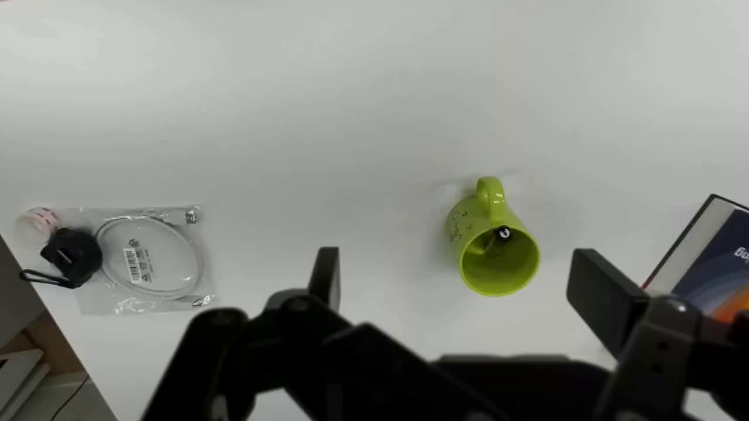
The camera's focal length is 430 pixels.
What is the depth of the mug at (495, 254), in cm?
48.6
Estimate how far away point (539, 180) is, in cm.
51.4
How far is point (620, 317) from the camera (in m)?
0.128
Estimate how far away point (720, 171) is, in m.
0.508
